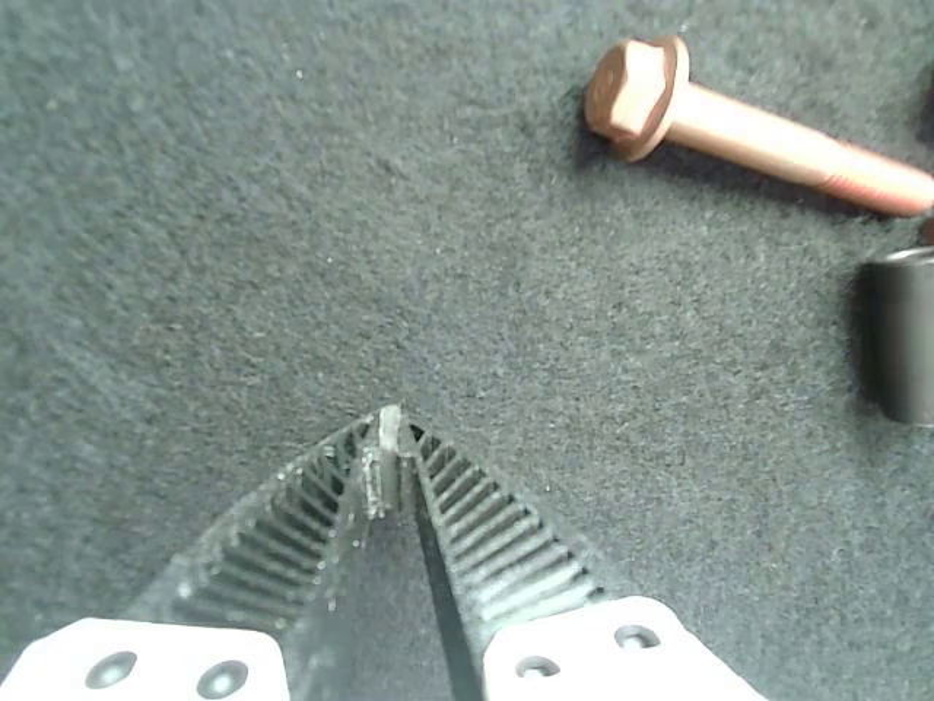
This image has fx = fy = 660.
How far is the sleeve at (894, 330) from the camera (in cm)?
16.3
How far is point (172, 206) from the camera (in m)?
0.133
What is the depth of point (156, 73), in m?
0.129
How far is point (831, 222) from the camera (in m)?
0.164
